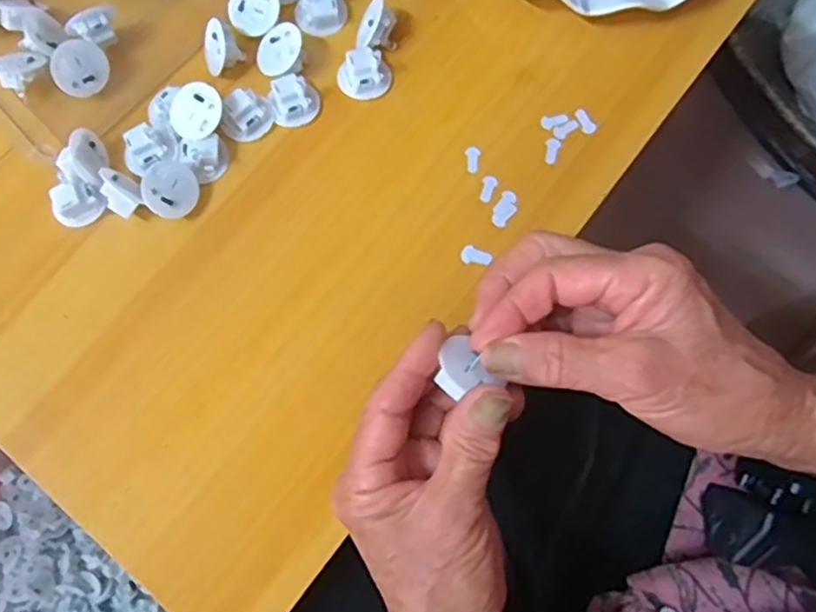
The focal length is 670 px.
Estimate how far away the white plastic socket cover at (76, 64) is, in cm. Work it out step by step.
Edge pixels: (48, 67), (110, 67)
True size ≈ 3.8 cm
Size in pixels = 110 - 48 = 62 px
Distance = focal length × true size / size in pixels = 670 × 3.8 / 62 = 41.1 cm
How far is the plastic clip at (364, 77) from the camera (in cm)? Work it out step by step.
Edge pixels: (336, 74), (392, 74)
True size ≈ 3.4 cm
Size in pixels = 392 - 336 = 56 px
Distance = focal length × true size / size in pixels = 670 × 3.4 / 56 = 40.7 cm
